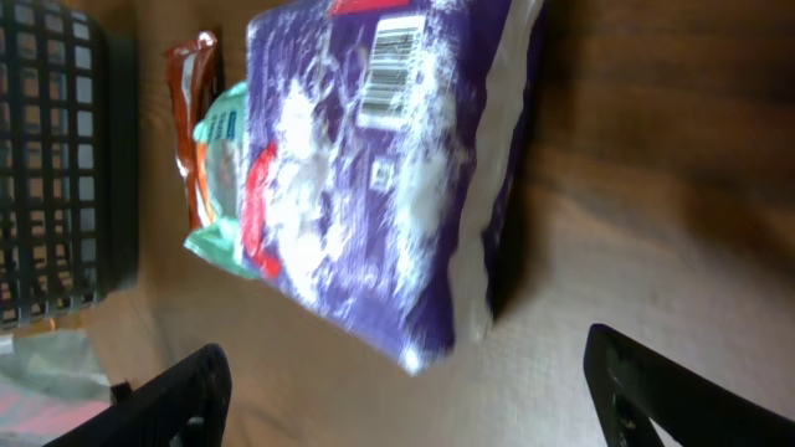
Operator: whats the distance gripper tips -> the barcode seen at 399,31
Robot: 91mm
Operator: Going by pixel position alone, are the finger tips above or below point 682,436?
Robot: above
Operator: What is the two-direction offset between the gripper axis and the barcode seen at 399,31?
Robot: 1mm to the right; 73mm up
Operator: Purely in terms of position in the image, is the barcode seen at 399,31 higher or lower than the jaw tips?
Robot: higher
